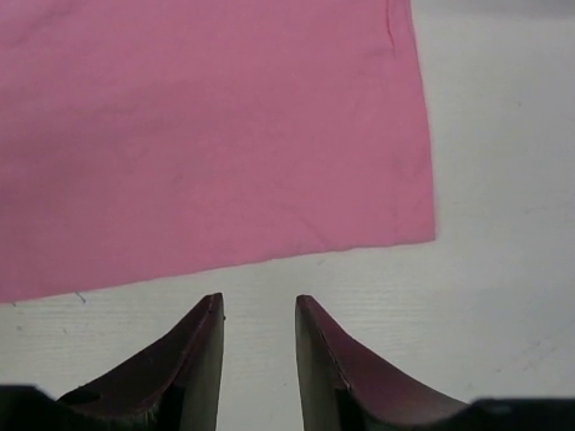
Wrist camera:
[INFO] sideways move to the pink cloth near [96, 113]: Left by 4.3 in
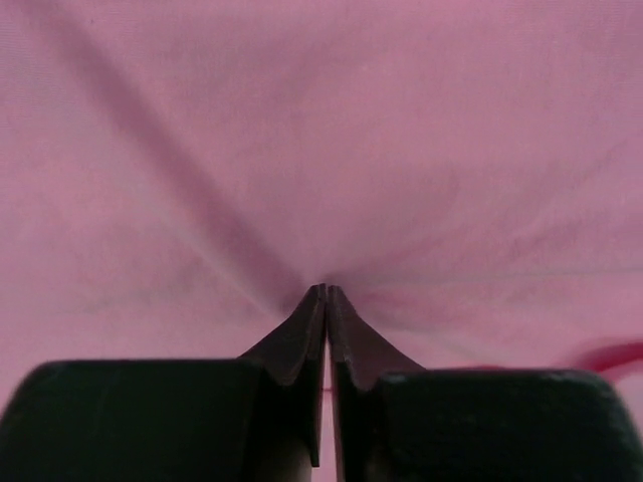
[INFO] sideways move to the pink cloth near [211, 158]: Left by 1.5 in
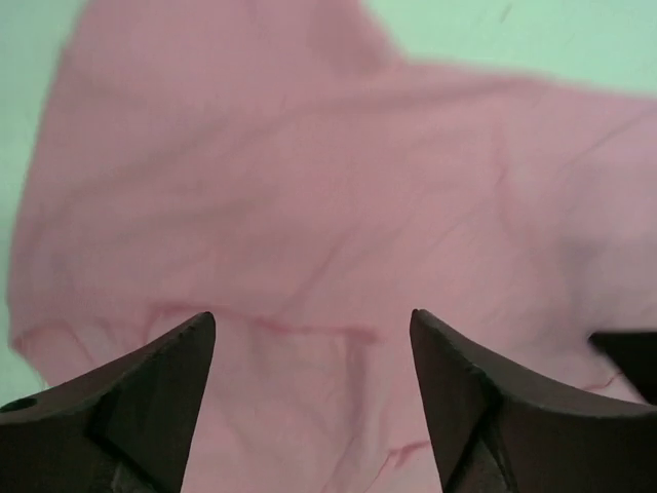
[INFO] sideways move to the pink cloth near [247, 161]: Left by 1.7 in
